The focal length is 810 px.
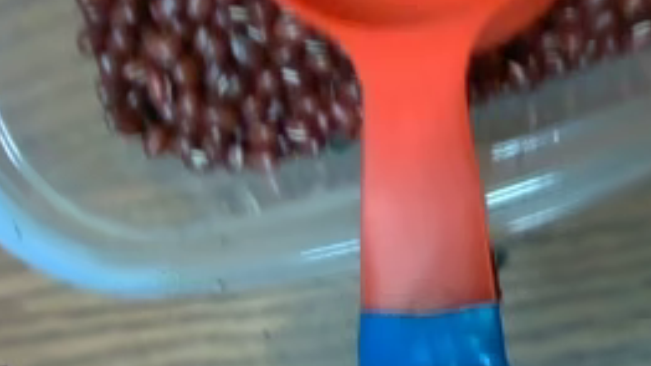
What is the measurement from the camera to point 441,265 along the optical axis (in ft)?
0.370

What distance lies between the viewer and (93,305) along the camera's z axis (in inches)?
9.09

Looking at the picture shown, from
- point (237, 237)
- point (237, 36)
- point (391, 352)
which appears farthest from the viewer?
point (237, 36)

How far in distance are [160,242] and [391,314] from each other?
0.159 feet

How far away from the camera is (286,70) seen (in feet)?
0.563

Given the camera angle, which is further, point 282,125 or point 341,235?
point 282,125

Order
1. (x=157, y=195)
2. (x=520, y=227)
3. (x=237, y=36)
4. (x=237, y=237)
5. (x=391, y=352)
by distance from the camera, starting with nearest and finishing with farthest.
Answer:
(x=391, y=352), (x=237, y=237), (x=237, y=36), (x=520, y=227), (x=157, y=195)

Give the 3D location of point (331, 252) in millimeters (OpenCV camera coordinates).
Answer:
(1, 11, 133)

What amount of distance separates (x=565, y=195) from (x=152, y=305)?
113 millimetres

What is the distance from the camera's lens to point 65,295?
232 millimetres

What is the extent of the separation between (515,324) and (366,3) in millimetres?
96

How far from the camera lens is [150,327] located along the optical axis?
8.94 inches

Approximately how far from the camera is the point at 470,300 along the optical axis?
111 mm

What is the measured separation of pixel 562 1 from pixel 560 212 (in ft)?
0.185

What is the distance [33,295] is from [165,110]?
0.289 ft

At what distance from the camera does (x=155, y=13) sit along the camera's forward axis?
173mm

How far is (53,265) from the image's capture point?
0.469ft

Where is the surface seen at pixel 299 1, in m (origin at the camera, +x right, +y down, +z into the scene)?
(-0.004, -0.030, 0.132)

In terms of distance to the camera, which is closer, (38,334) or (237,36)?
(237,36)

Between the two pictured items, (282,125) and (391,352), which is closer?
(391,352)

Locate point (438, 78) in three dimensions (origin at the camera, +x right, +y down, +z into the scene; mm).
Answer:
(17, -16, 118)

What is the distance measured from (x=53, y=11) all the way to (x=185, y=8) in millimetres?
62

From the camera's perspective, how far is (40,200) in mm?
148
